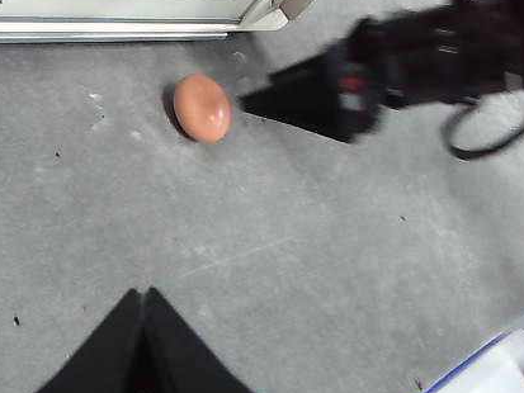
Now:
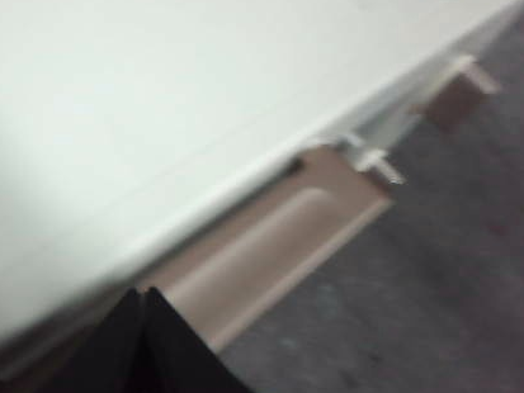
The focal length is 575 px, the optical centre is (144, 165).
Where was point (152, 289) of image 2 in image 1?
on the gripper
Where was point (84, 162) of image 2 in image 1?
out of view
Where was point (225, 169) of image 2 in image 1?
out of view
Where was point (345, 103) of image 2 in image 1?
out of view
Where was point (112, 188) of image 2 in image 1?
out of view
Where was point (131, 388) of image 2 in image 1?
on the gripper
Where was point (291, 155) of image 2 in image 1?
out of view
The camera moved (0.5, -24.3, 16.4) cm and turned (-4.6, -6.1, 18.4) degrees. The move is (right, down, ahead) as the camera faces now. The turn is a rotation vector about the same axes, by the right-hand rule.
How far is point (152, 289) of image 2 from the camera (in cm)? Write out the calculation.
Match in image 1: it moves with the camera, so can't triangulate
Depth by eye ~ 11.7 cm
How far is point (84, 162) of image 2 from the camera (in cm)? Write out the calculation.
Match in image 1: out of view, so can't triangulate
Depth by eye ~ 14.5 cm
